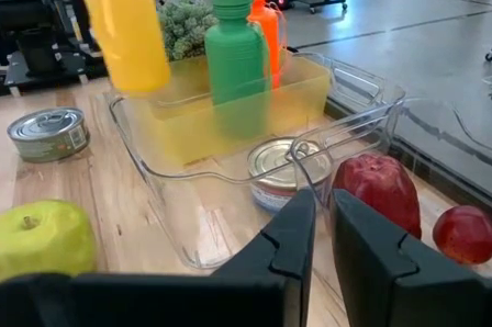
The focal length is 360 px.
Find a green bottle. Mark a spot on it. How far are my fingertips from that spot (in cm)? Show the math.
Where the fingertips would meet: pixel (322, 203), depth ≈ 10.9 cm
Green bottle: pixel (235, 41), depth ≈ 41.3 cm
Ahead = object depth - fingertip depth = 41.3 - 10.9 = 30.4 cm
Right of the fingertips ≈ -7.1 cm
Down from the fingertips ≈ -13.6 cm
Total distance = √(ahead² + right² + down²) = √(30.4² + (-7.1)² + (-13.6)²) = 34.1 cm
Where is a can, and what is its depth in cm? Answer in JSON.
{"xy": [49, 135], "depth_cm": 43.0}
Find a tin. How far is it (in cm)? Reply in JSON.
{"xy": [274, 189], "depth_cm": 32.8}
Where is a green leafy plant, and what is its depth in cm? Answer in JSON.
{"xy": [186, 18], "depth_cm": 55.1}
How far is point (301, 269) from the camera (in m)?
0.062
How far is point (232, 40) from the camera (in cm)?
41.3
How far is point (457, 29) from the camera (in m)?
4.037
